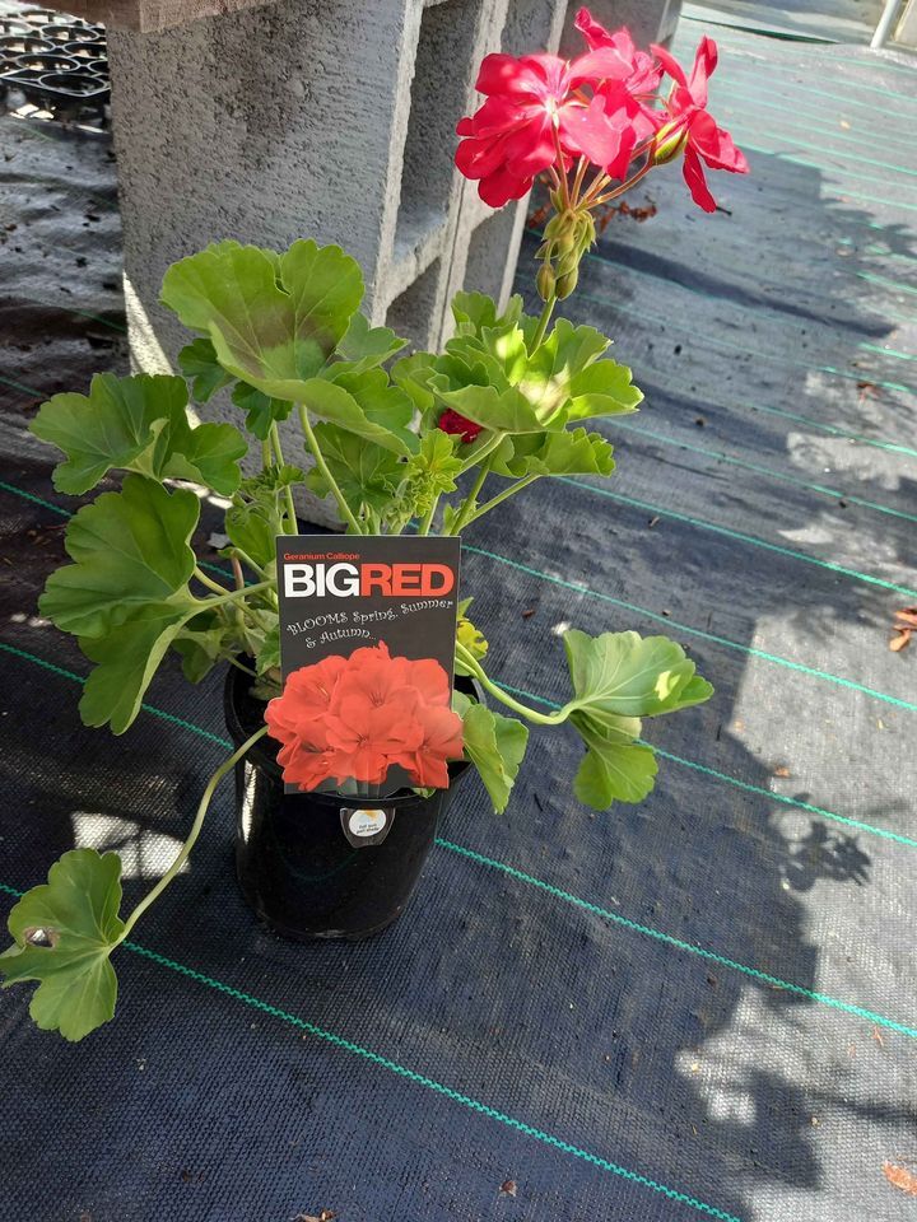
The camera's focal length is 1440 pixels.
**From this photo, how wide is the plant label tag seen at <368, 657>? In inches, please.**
Approximately 3.4 inches.

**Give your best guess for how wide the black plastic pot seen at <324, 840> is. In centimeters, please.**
16.3 centimeters wide.

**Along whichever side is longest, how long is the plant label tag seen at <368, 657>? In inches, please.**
About 5.4 inches, I think.

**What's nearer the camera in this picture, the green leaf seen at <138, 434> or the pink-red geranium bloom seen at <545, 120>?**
the pink-red geranium bloom

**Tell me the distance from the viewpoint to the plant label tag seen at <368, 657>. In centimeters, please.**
I'd estimate 72.8 centimeters.

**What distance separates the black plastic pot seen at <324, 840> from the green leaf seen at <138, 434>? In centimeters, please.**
My estimate is 26.2 centimeters.

